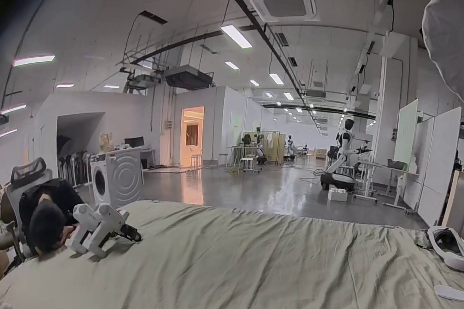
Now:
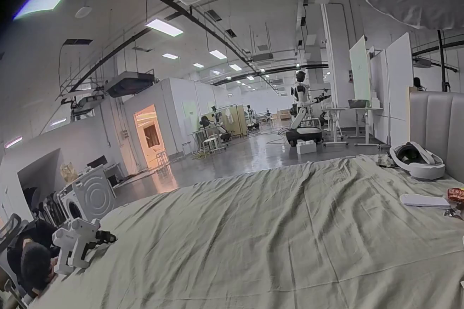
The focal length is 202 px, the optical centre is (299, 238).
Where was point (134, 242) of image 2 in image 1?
[163, 255]
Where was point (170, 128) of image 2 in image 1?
[212, 134]
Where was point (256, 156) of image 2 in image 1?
[284, 187]
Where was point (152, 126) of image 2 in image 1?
[196, 125]
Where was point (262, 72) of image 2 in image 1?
[311, 107]
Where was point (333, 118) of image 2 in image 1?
[368, 172]
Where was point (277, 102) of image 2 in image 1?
[317, 140]
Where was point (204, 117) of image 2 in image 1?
[247, 135]
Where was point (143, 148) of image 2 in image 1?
[181, 144]
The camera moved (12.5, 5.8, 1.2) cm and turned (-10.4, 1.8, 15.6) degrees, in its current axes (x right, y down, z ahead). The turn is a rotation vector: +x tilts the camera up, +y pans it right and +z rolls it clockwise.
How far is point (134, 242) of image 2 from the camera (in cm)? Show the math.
In image 1: (163, 255)
Lens distortion: too large to triangulate
Depth ≈ 53.4 cm
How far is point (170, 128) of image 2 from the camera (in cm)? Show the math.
In image 1: (212, 134)
Lens distortion: too large to triangulate
Depth ≈ 507.6 cm
